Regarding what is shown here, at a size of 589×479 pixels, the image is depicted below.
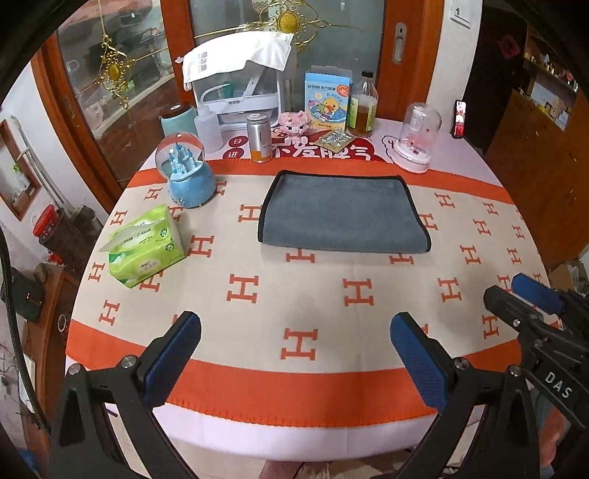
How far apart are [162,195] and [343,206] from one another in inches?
15.80

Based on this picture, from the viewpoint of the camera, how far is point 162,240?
31.6 cm

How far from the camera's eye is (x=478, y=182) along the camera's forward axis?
0.483 metres

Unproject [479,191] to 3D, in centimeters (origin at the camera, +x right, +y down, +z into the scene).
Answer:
(52.4, -16.5, 46.2)

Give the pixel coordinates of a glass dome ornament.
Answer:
(416,140)

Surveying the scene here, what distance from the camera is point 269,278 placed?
13.49 inches

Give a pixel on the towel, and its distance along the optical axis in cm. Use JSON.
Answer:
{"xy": [342, 214], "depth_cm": 39.3}

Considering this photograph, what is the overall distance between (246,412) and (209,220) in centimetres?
33.3

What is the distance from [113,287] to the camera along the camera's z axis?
330mm

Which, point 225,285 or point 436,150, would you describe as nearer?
point 225,285

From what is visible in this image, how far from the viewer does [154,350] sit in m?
0.072

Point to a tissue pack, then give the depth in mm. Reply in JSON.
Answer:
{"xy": [144, 247], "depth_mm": 306}

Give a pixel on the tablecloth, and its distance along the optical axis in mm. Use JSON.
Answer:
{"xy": [331, 295], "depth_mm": 325}

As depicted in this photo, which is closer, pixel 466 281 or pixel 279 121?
pixel 466 281

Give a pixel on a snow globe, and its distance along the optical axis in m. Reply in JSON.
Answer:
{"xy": [186, 173], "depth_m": 0.375}

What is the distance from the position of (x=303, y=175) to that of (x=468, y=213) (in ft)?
1.317

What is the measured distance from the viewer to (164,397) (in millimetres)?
65

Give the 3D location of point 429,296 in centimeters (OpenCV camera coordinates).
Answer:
(22.2, 7.5, 31.7)

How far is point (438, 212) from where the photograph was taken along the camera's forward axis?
414 millimetres

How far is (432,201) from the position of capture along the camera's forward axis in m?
0.431

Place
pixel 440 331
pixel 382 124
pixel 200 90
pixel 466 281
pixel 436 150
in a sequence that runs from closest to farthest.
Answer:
1. pixel 440 331
2. pixel 466 281
3. pixel 200 90
4. pixel 436 150
5. pixel 382 124

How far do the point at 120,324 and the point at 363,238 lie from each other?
1.450ft
